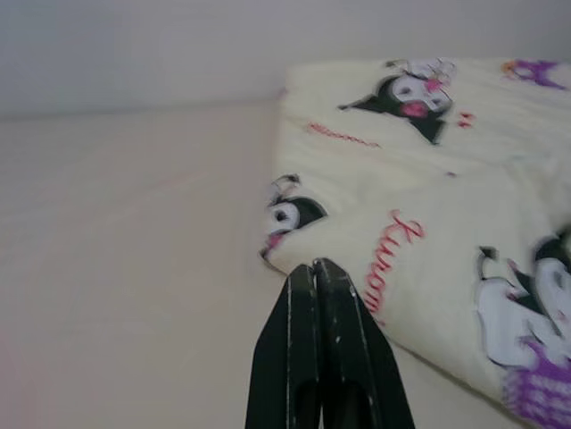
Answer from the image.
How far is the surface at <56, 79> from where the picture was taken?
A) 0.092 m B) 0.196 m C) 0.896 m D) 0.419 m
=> C
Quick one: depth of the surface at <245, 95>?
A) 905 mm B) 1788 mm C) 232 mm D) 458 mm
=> A
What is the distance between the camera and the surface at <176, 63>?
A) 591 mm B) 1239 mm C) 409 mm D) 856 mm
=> D
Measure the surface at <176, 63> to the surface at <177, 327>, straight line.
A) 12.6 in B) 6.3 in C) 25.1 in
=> C
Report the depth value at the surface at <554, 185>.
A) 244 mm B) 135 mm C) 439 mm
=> C
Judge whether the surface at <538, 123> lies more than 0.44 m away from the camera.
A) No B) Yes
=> B
